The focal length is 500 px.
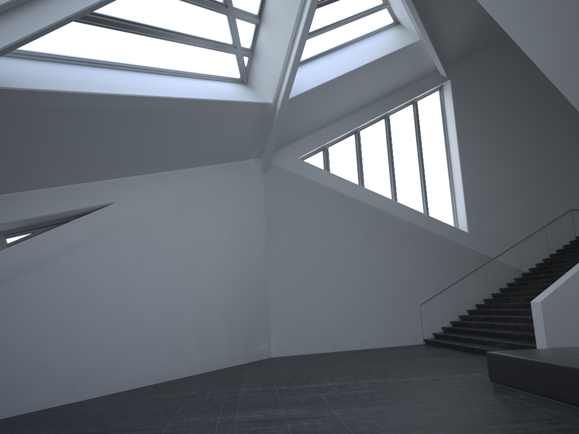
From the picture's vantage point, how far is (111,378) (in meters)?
9.28

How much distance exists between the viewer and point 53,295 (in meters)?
8.42

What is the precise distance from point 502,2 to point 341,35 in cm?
581

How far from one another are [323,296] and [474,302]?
18.9ft

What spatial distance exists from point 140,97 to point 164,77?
176 cm

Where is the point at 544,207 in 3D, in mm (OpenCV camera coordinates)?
(9895, -384, 19435)

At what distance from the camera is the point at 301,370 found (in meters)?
11.1

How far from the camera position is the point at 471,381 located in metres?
8.50

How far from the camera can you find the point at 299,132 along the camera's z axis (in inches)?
625

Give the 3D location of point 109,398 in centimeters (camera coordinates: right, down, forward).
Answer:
(-313, 316, 871)

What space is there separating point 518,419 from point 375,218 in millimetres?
11149

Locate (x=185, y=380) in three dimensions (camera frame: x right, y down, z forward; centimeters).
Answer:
(-220, 346, 1063)

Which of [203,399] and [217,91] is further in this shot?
[217,91]

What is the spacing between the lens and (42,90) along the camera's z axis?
7.53m

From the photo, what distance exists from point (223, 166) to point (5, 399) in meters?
7.85

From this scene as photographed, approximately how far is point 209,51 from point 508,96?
13196 millimetres

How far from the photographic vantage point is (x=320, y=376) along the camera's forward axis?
1015cm

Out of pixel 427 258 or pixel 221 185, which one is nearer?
pixel 221 185

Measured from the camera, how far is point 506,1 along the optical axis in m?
10.5

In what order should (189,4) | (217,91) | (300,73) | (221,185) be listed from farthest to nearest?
(300,73) → (221,185) → (217,91) → (189,4)

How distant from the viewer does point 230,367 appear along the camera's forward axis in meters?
12.5

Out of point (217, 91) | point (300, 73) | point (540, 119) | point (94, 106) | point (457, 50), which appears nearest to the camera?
point (94, 106)

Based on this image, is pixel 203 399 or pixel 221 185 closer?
pixel 203 399
